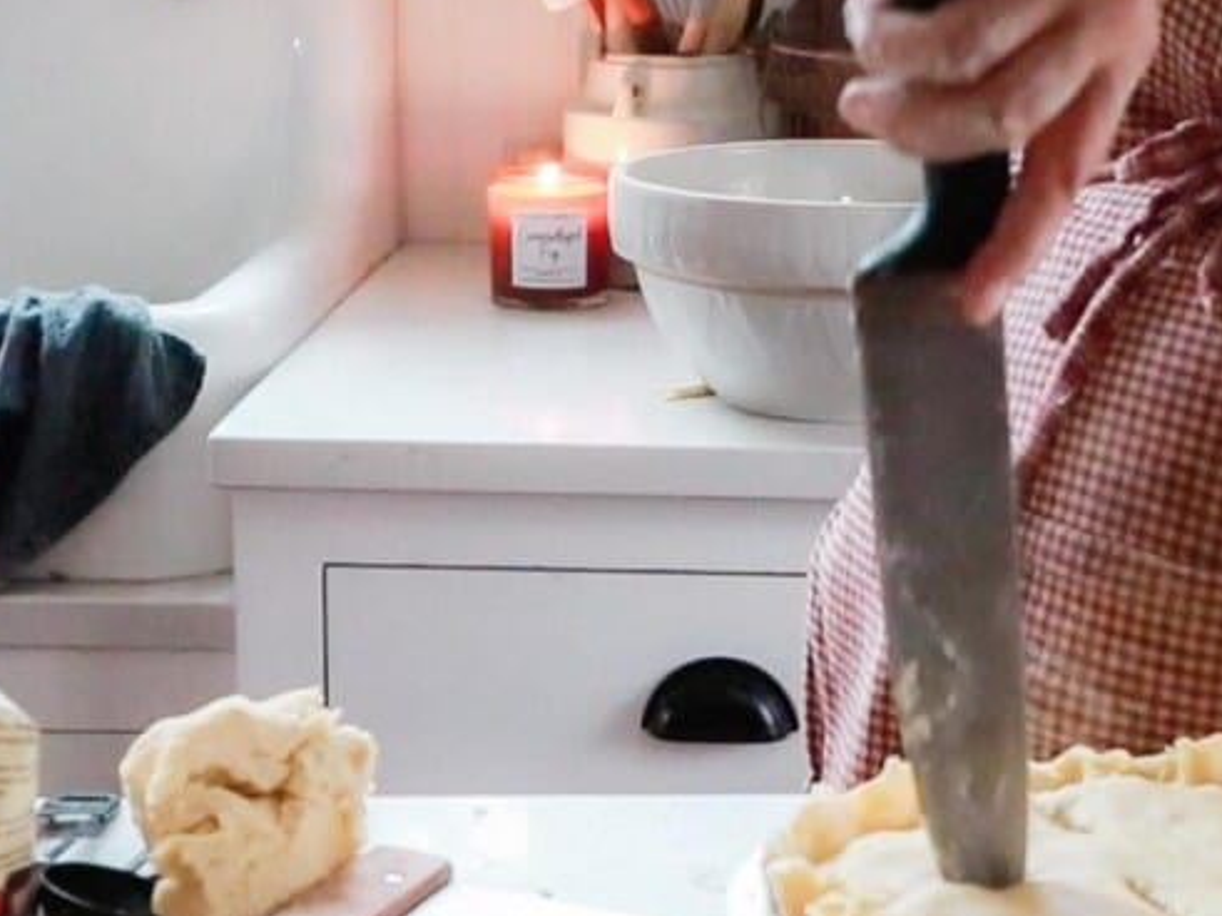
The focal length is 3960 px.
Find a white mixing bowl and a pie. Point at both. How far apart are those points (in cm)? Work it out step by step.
White mixing bowl: at (762, 262), depth ≈ 214.1 cm
Pie: at (1158, 897), depth ≈ 122.9 cm
Offset across the image ≈ 29.1 cm
Depth offset = 214.1 − 122.9 = 91.2 cm
Distance = √(offset across the image² + depth offset²) = √(29.1² + 91.2²) = 95.7 cm
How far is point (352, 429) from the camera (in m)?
2.143
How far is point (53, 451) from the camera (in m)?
2.215
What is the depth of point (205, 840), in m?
1.279
